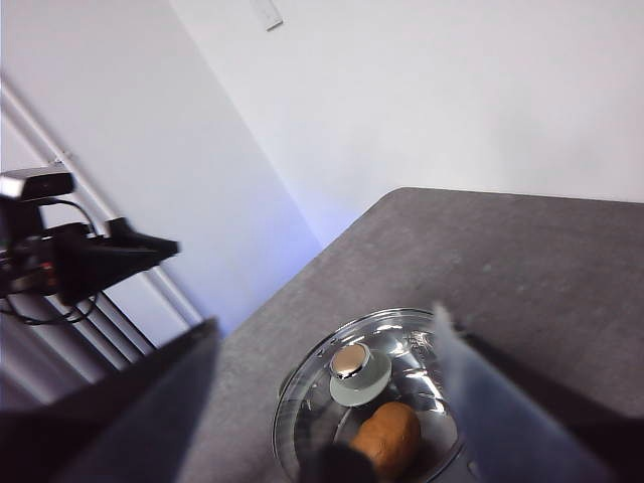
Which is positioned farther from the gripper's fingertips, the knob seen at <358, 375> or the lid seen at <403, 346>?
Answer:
lid
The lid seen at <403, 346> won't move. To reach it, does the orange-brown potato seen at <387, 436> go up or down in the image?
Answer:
up
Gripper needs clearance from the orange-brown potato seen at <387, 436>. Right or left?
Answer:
left
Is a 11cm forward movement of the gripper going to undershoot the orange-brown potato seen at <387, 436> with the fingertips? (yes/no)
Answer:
Yes.
